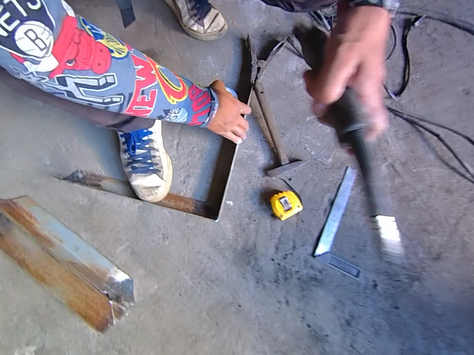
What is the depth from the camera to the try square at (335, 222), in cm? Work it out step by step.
Edge pixels: (347, 166), (352, 277)
Real size across the view ≈ 26.8 cm
Apparent size = √((352 - 347)² + (277 - 166)²) = 111 px
Focal length ≈ 210 px
Distance from the camera = focal length × real size / apparent size = 210 × 26.8 / 111 = 50.7 cm
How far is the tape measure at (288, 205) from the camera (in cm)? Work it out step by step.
Edge pixels: (272, 212), (298, 197)
Real size across the view ≈ 7.1 cm
Apparent size = √((298 - 272)² + (212 - 197)²) = 30 px
Distance from the camera = focal length × real size / apparent size = 210 × 7.1 / 30 = 49.7 cm
